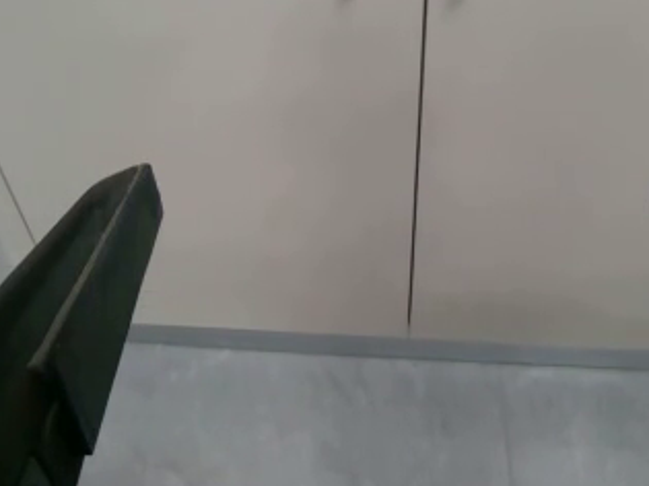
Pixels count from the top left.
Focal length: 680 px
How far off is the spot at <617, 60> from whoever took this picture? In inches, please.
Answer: 19.8 in
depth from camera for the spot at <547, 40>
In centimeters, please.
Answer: 49.9 cm
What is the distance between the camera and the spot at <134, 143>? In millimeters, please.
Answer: 618 mm
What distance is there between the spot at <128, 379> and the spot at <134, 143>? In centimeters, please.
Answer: 37.4 cm
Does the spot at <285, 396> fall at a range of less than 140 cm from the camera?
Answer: yes
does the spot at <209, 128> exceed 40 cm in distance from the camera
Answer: yes
